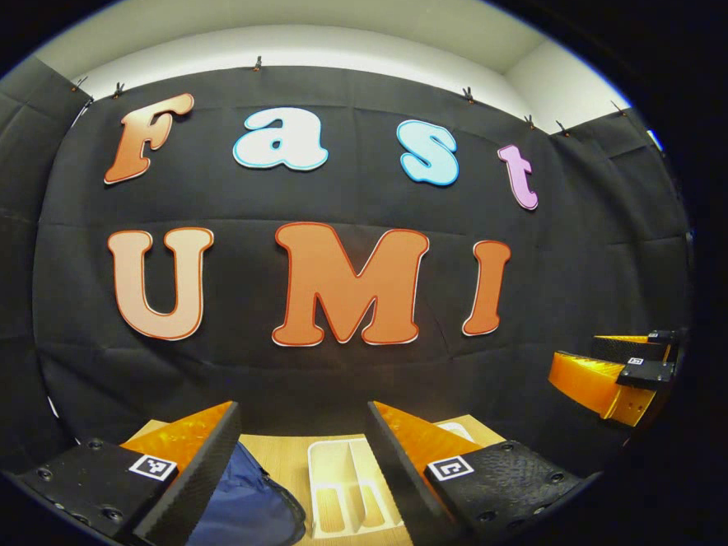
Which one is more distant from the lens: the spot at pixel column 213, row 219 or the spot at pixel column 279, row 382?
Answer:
the spot at pixel column 279, row 382
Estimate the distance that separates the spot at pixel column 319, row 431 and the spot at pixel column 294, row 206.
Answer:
0.701 m
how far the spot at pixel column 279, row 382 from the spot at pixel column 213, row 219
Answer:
0.495 m
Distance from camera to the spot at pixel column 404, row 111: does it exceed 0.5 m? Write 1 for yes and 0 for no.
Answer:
1
